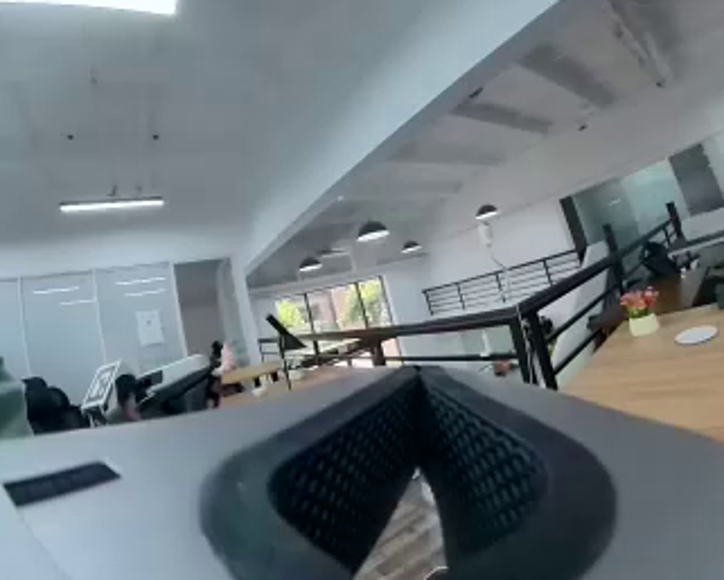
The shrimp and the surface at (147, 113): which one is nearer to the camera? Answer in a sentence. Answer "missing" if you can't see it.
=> missing
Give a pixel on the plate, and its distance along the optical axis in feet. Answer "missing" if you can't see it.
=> (695, 332), 3.0 feet
